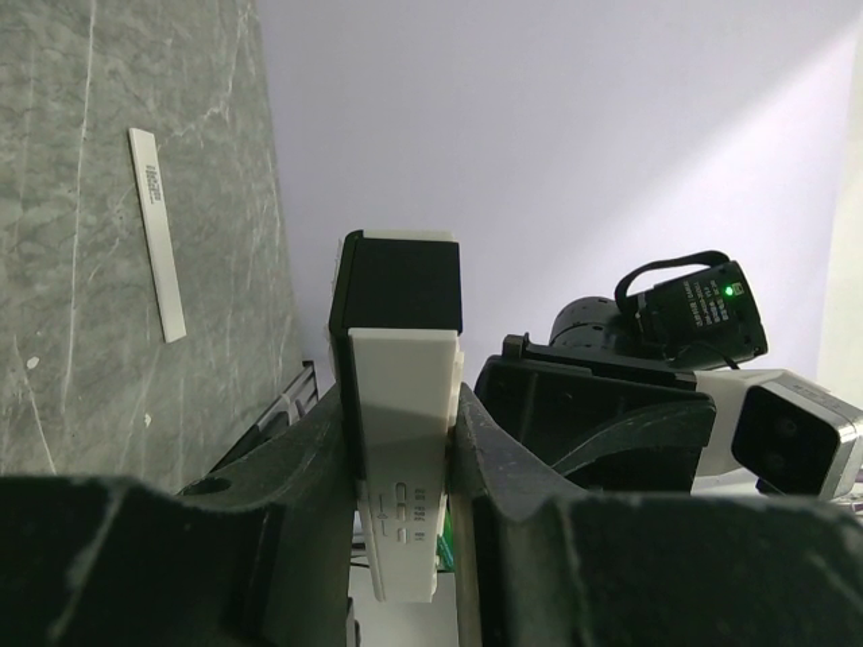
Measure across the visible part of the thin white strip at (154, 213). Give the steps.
Actual size ≈ 15.2 cm
Edge pixels: (140, 129), (175, 339)
Size in the image = sqrt((175 - 140)^2 + (339 - 129)^2) = 213 px
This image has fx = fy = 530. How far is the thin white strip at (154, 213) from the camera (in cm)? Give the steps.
Depth = focal length * actual size / size in the image = 530 * 15.2 / 213 = 37.8 cm
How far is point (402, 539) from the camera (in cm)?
14.9
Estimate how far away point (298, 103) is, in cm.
75.2
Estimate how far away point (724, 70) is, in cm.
74.7
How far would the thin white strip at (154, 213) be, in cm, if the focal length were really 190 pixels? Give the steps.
Depth = focal length * actual size / size in the image = 190 * 15.2 / 213 = 13.6 cm
